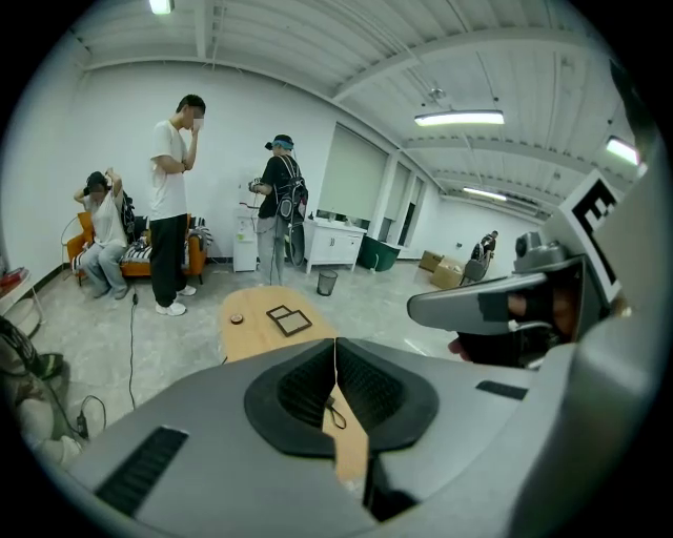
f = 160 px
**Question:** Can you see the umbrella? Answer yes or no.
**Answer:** No

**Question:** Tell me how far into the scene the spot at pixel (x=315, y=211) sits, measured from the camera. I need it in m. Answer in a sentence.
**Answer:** Along the camera's viewing axis, the spot at pixel (x=315, y=211) is 2.55 m out.

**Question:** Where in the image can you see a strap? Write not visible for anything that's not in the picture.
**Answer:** (x=333, y=413)

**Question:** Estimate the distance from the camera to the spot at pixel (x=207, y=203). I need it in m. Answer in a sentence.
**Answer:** The range from the camera to the spot at pixel (x=207, y=203) is 1.60 m.

